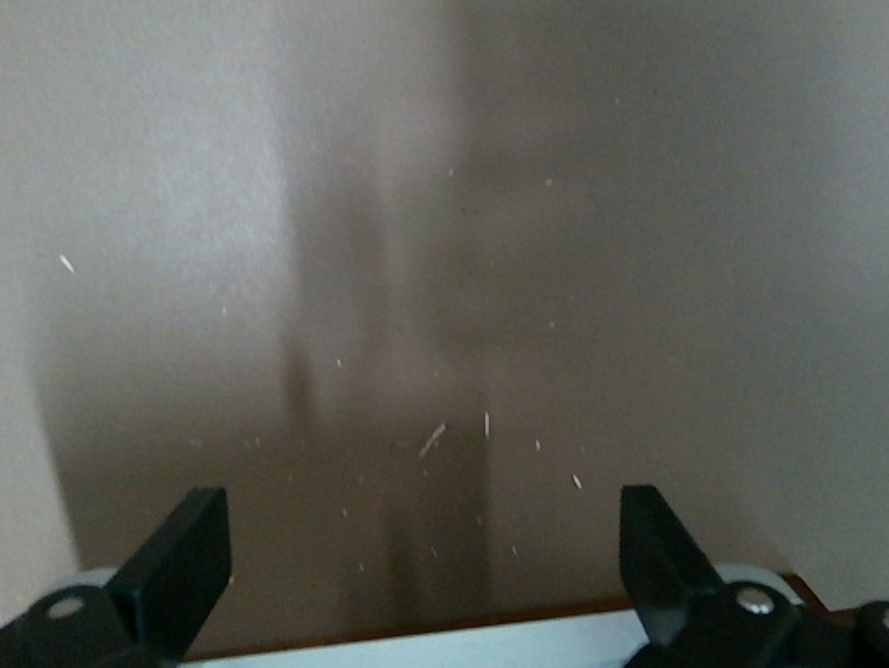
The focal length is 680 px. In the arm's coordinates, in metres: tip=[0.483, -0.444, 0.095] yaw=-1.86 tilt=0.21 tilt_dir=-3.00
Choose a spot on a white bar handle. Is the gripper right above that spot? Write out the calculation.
White bar handle: at (481, 644)
Where the gripper would land: (417, 344)
Gap right in the picture ≈ 0.020 m
Gap up in the picture ≈ -0.128 m
Picture right, in the arm's axes = (cos(yaw), sin(yaw)) = (cos(-1.86), sin(-1.86)) = (-0.285, -0.958)
Picture up, in the arm's axes = (-sin(yaw), cos(yaw)) = (0.958, -0.285)
Move = gap right · picture right + gap up · picture up = 0.020 · (-0.285, -0.958) + (-0.128) · (0.958, -0.285) = (-0.128, 0.017) m
Target = tip + move = (0.483, -0.444) + (-0.128, 0.017) = (0.355, -0.427) m
Distance to move = √((-0.128)² + 0.017²) = 0.129 m
Lined up (within 0.02 m)? 0.129 ≥ 0.02, so no
